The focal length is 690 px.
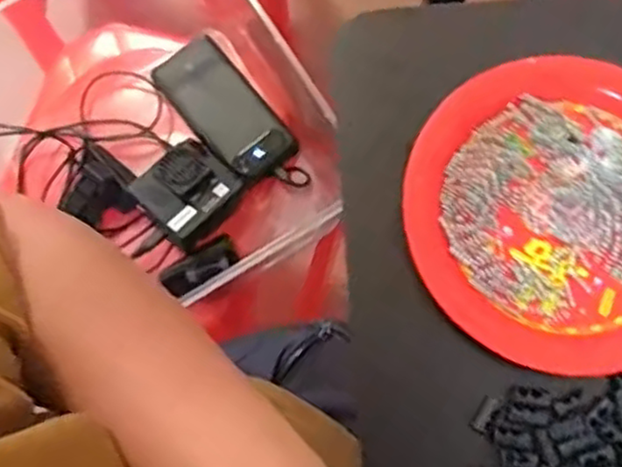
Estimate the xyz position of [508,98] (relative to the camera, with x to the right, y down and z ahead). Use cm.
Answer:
(11.0, -7.5, 37.3)

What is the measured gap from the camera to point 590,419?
332 millimetres

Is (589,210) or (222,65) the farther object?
(222,65)

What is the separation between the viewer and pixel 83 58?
0.762 meters

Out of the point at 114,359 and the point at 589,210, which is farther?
the point at 589,210

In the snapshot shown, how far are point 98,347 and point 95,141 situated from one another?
457mm

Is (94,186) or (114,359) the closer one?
(114,359)

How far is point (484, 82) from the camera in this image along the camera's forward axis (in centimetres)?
37.1

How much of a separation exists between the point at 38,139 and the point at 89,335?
48.3cm

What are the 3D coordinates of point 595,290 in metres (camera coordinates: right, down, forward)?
(0.149, 0.030, 0.350)

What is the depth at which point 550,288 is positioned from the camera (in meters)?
0.353

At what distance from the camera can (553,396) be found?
336 millimetres

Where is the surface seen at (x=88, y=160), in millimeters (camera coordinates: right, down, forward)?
(-209, -70, 668)

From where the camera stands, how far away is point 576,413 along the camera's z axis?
333mm

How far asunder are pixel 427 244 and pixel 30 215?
18.6 cm

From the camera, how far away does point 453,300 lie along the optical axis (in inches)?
13.82

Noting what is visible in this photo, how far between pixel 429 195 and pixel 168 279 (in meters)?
0.356

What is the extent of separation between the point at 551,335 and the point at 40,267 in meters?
0.242

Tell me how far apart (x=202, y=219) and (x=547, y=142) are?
0.345 meters

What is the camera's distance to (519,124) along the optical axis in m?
0.371

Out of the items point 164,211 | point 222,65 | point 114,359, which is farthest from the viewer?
point 222,65

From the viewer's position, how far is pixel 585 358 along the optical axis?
1.118 feet

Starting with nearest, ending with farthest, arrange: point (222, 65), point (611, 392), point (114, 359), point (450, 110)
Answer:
point (114, 359) < point (611, 392) < point (450, 110) < point (222, 65)
